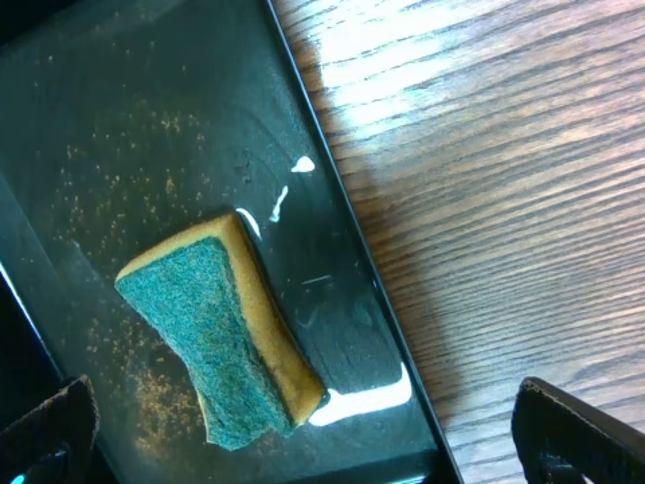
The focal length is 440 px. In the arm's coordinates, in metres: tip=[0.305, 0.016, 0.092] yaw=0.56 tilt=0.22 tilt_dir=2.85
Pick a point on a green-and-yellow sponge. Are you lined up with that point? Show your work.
Green-and-yellow sponge: at (219, 338)
Spot straight below the gripper: (336, 260)
Gap right in the image ≈ -0.045 m
Gap up in the image ≈ -0.026 m
Image right, in the arm's axes = (cos(yaw), sin(yaw)) = (cos(0.56), sin(0.56)) = (0.847, 0.531)
Image up, in the arm's axes = (-sin(yaw), cos(yaw)) = (-0.531, 0.847)
Move = gap right * image right + gap up * image up = -0.045 * (0.847, 0.531) + (-0.026) * (-0.531, 0.847) = (-0.024, -0.046) m
Target = tip + move = (0.305, 0.016) + (-0.024, -0.046) = (0.281, -0.030) m
Length of the move = sqrt((-0.024)^2 + (-0.046)^2) = 0.052 m
Lined up (within 0.02 m)? 0.052 >= 0.02, so no
